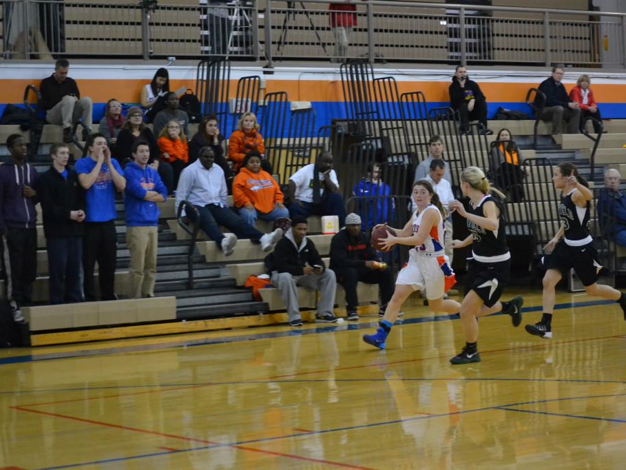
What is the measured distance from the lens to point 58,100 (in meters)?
14.4

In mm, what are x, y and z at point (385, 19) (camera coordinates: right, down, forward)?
(1435, -4270, 19290)

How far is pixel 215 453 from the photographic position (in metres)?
5.46

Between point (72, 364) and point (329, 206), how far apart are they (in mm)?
5662

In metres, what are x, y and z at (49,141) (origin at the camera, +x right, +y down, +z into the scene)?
(-3.90, -1.38, 14.43)

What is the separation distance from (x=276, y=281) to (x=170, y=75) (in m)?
5.61

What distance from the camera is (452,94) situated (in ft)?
60.0

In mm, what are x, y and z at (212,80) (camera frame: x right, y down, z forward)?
(-1677, -2578, 16228)

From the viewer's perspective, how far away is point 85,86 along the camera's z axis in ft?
51.4

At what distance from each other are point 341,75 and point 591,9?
9964 mm

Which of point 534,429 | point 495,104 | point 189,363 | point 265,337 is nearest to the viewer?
point 534,429

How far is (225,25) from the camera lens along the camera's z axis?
1735 cm

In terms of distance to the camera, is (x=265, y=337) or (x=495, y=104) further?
(x=495, y=104)

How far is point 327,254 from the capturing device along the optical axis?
13.8 metres

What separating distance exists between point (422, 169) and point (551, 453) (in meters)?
10.1

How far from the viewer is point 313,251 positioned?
1253 cm

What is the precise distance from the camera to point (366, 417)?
6362 millimetres

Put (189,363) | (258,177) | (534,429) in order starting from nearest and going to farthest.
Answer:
1. (534,429)
2. (189,363)
3. (258,177)

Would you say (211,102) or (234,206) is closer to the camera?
(234,206)

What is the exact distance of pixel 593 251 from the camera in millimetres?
9977

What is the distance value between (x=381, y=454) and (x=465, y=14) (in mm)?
17897

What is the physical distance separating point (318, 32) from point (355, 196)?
5959 mm

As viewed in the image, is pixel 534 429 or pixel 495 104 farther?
pixel 495 104
